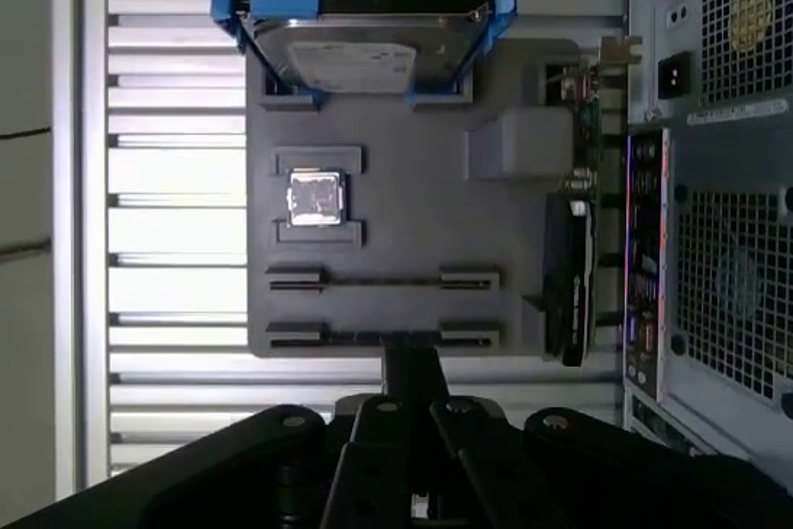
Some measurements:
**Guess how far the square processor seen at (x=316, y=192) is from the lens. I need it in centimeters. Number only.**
35.6

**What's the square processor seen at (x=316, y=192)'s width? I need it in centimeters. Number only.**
3.4

